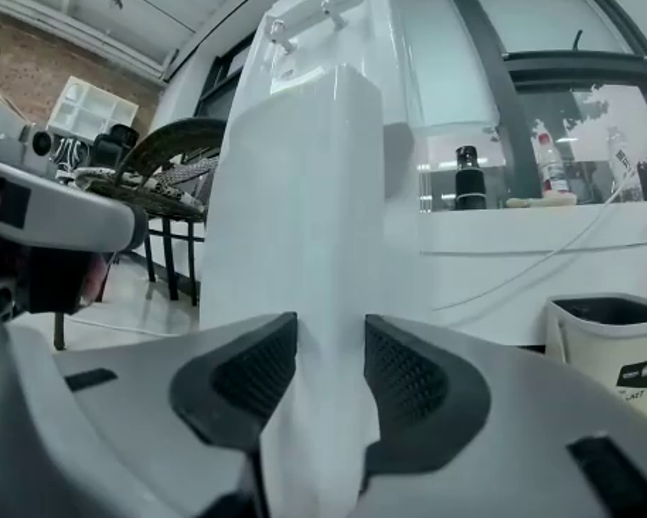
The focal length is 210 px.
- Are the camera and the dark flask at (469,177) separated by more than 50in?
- No
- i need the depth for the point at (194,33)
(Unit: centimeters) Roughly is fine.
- 152cm
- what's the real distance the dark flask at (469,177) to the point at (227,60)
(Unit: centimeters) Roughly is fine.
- 304cm
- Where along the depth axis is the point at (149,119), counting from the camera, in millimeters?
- 2112mm
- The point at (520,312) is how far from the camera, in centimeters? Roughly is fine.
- 32cm
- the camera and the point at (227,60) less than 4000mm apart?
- Yes
